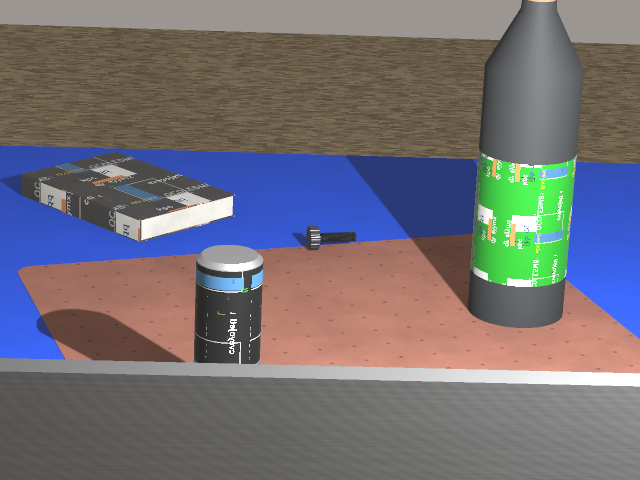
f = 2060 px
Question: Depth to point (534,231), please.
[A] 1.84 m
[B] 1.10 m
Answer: A

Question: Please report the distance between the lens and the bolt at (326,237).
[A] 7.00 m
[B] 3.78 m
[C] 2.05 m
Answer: C

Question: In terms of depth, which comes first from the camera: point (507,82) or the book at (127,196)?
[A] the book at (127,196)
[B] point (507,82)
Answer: B

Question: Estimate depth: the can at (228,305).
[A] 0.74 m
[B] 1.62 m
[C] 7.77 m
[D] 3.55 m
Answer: B

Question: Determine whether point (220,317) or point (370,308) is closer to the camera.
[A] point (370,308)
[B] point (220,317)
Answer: B

